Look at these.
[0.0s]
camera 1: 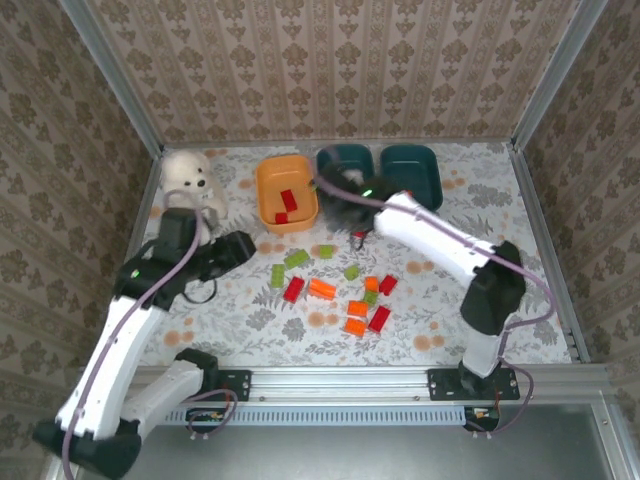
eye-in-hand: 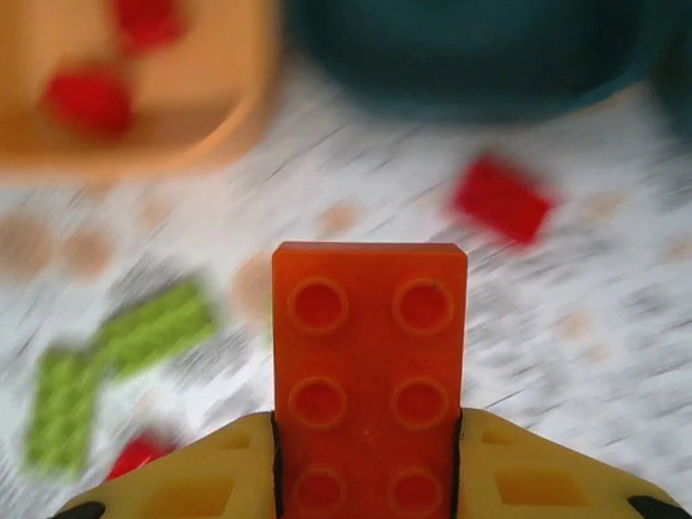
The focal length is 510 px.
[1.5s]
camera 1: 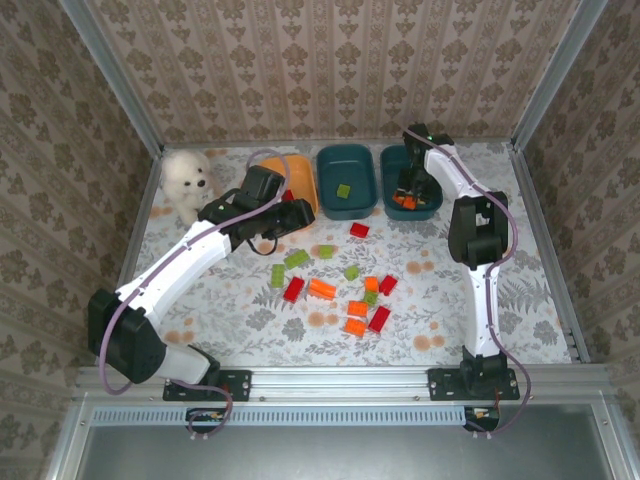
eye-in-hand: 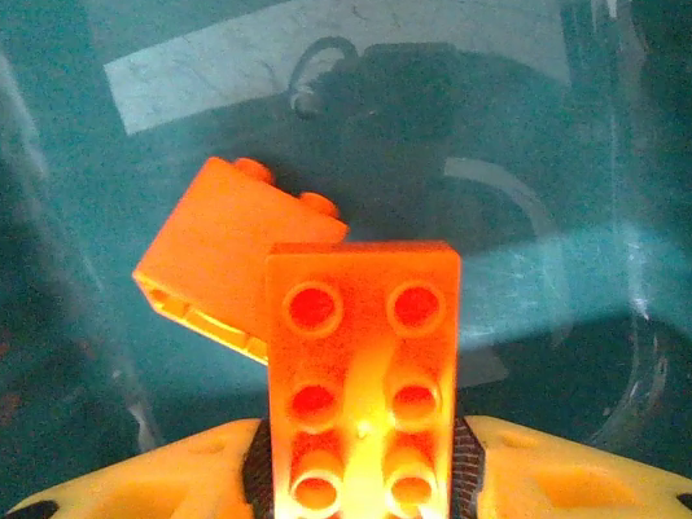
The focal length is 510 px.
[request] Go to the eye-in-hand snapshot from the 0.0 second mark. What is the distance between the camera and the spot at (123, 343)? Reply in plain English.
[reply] That's 27.0 centimeters.
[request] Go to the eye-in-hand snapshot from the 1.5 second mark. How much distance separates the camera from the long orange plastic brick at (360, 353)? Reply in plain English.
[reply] Close to 8.0 centimeters.
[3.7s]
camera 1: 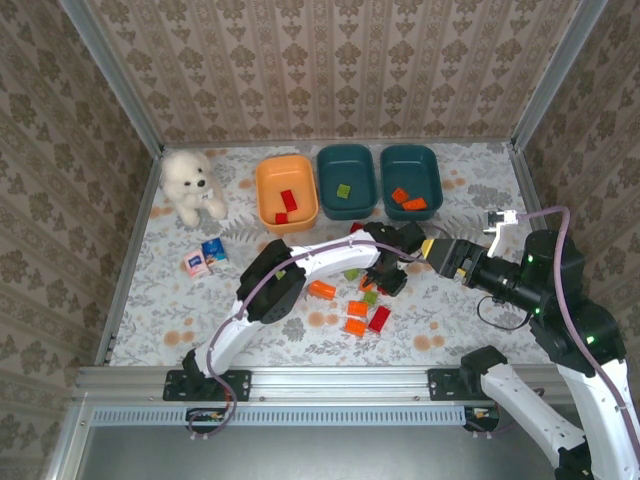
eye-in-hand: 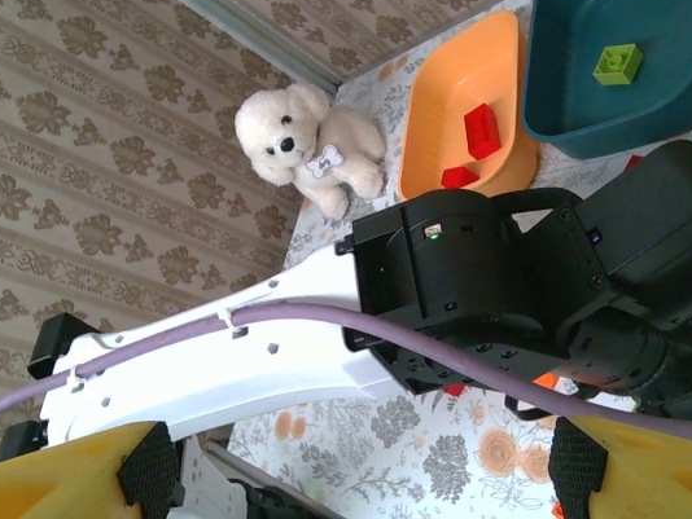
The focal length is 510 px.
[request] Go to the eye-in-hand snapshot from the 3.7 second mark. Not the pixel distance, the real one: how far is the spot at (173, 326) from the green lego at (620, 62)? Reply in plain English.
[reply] Approximately 47.1 centimeters.
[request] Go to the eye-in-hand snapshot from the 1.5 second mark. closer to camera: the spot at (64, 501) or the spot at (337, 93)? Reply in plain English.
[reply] The spot at (64, 501) is closest.
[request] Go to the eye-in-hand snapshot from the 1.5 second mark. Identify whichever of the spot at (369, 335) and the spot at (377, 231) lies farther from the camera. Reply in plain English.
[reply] The farther one is the spot at (377, 231).
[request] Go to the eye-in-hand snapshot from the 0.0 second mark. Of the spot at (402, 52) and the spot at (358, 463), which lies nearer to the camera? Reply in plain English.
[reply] The spot at (358, 463), by the look of it.
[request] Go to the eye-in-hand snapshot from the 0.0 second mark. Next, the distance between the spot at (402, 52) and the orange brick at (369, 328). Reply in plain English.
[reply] Approximately 23.1 centimeters.
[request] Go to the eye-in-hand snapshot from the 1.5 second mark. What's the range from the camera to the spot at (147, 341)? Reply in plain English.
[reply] 13.1 centimeters, roughly.
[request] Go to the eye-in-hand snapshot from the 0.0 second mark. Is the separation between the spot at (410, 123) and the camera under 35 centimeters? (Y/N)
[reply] Y.
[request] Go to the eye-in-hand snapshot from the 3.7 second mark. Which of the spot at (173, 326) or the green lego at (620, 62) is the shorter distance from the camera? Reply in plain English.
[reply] Closer: the spot at (173, 326)
